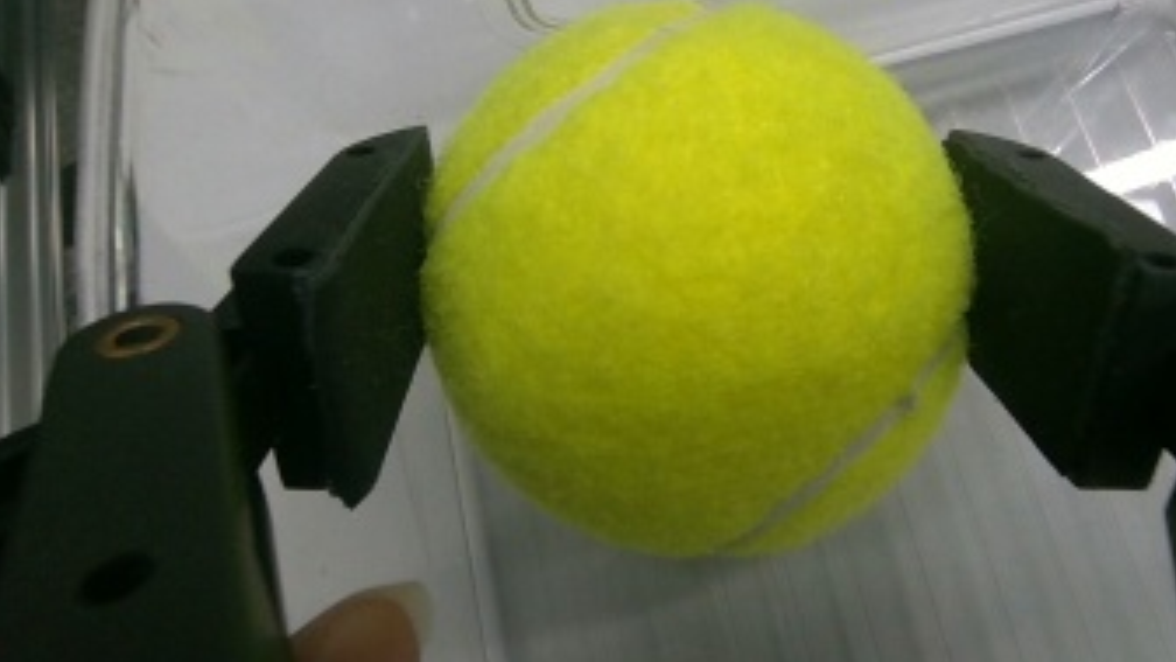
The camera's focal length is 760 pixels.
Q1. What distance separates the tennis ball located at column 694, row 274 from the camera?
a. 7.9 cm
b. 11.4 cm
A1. a

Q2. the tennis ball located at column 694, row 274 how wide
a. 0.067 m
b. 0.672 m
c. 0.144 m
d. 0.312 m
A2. a

